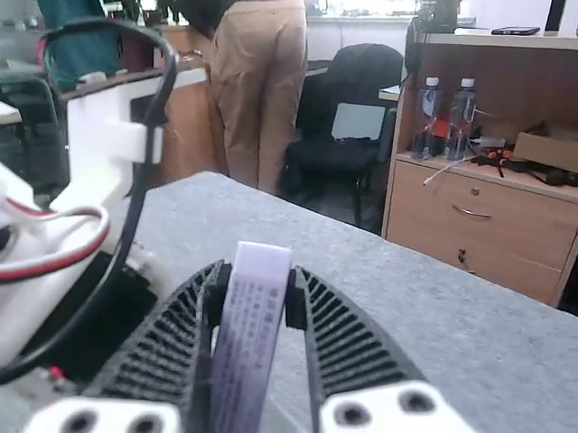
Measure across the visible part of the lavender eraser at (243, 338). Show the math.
Physical size ≈ 1.7 cm
Edge pixels: (218, 333), (276, 345)
Size in the image = √((276 − 218)² + (345 − 333)²) = 59 px
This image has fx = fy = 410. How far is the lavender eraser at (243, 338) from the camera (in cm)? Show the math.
Distance = focal length × physical size ÷ size in the image = 410 × 1.7 ÷ 59 = 11.8 cm
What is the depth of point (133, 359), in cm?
9.0
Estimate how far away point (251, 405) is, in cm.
11.5
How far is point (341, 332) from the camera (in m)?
0.099
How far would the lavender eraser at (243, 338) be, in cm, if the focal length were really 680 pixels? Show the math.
Distance = focal length × physical size ÷ size in the image = 680 × 1.7 ÷ 59 = 19.6 cm
